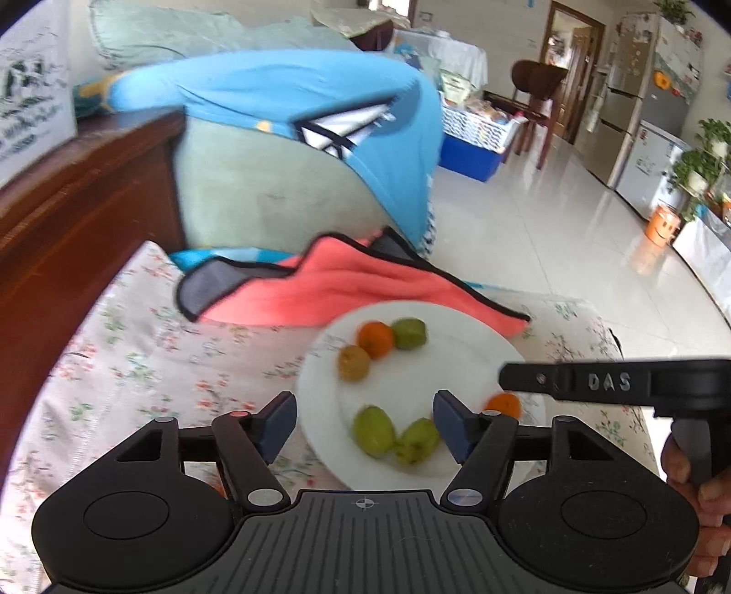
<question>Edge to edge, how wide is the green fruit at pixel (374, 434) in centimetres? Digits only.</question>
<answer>3.3</answer>
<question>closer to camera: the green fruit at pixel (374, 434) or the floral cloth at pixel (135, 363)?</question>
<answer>green fruit</answer>
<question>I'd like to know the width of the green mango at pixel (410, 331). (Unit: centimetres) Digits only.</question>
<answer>2.8</answer>
